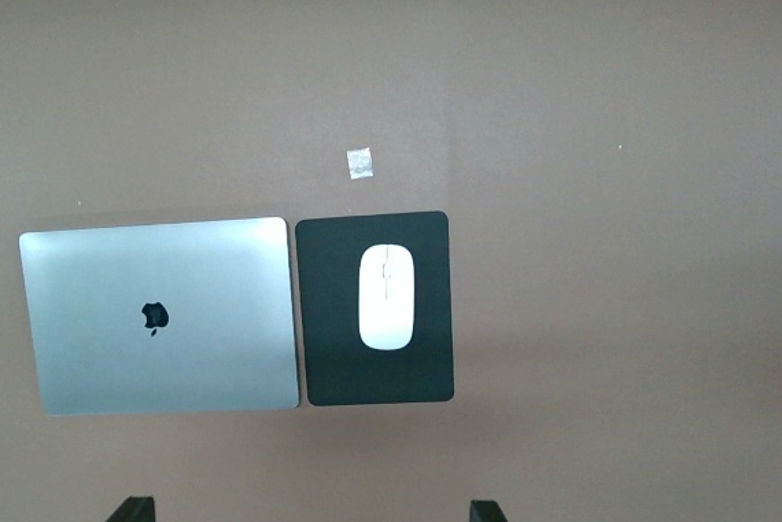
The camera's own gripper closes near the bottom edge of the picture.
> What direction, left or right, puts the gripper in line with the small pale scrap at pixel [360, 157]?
right
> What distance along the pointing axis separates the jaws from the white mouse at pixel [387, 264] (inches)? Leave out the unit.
16.2
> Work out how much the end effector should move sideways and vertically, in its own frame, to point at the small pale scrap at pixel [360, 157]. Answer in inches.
right: 0.9; up: 7.4
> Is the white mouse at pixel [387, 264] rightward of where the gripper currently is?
yep
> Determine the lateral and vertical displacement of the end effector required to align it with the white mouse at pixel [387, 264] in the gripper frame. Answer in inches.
right: 2.1; up: 3.0
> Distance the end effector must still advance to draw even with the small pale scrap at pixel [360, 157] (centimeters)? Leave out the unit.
40.8
